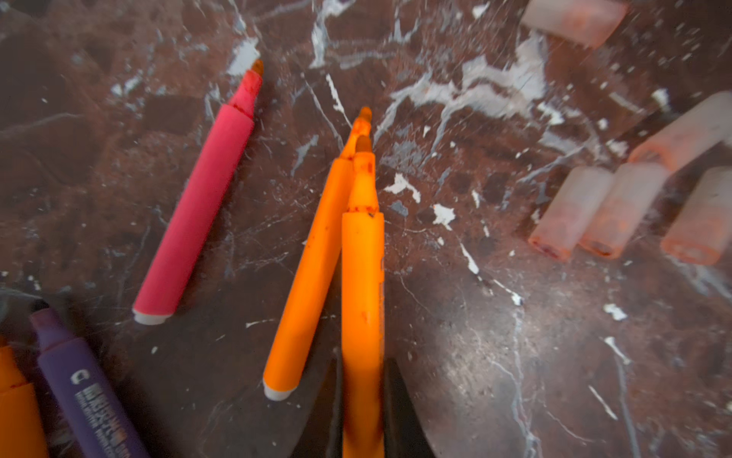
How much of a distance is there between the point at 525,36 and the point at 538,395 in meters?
0.152

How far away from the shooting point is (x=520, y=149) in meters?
0.118

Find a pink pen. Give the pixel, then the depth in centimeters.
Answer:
[198,206], 11.5 centimeters

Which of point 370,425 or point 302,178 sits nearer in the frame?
point 370,425

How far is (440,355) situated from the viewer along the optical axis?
4.49 inches

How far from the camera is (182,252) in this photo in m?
0.115

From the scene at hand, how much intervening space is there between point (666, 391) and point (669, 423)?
0.012 metres

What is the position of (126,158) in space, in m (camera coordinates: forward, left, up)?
(0.133, 0.123, 0.033)

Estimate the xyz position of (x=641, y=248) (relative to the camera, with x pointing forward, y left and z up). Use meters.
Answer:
(0.111, -0.120, -0.008)

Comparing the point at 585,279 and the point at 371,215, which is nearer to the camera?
the point at 371,215

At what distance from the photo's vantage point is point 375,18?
12.8 cm

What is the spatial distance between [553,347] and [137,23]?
0.837 ft

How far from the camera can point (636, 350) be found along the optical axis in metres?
0.108

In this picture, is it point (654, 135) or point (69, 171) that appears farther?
point (69, 171)

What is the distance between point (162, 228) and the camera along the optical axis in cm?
12.8

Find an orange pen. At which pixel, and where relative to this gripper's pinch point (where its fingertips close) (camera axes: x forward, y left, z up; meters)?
[362, 278], offset (-0.012, 0.000, 0.036)

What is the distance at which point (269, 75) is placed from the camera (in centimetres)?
13.0

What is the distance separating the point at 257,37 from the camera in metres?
0.132

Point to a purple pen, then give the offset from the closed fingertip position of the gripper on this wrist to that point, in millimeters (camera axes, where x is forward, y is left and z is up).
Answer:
(79, 388), offset (20, 126, -16)

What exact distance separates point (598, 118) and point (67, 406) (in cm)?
26.3
